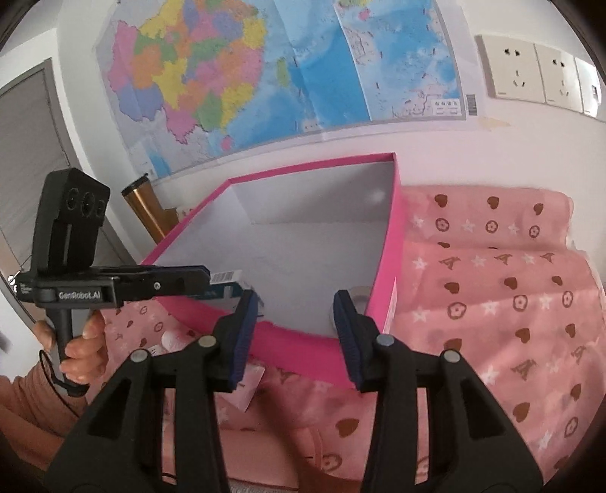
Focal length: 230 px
Input: 7 centimeters — is the point at <375, 280> closer than that to the camera? (Y/N)
Output: N
Input: how much behind the point at <367, 126> is the point at <326, 220>
Give it in cm.
Output: 9.4
Input: How far does the point at <272, 226> lie from the point of view of this shot? Give it in cm.
Output: 43.0
